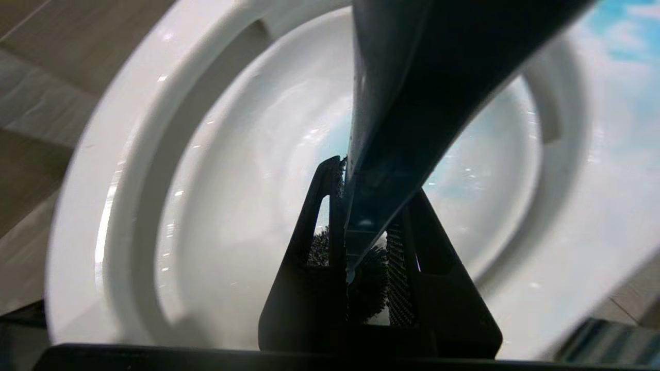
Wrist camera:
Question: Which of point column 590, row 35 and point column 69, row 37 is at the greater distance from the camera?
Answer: The more distant is point column 69, row 37.

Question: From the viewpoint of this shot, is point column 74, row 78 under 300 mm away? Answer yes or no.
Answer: No

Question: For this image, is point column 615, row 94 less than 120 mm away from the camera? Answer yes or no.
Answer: No

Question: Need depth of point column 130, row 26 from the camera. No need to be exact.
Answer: 561 mm, roughly.

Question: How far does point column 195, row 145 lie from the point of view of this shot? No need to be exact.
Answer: It's about 282 mm away.

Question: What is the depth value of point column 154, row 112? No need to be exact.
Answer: It's about 236 mm away.

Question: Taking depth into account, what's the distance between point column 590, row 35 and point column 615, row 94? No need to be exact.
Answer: Best guess: 45 mm.

